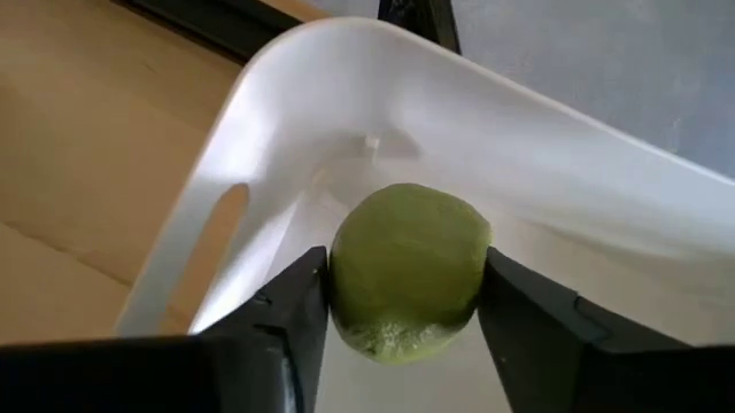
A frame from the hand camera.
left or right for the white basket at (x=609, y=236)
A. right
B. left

A

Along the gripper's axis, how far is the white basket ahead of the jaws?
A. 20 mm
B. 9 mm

A

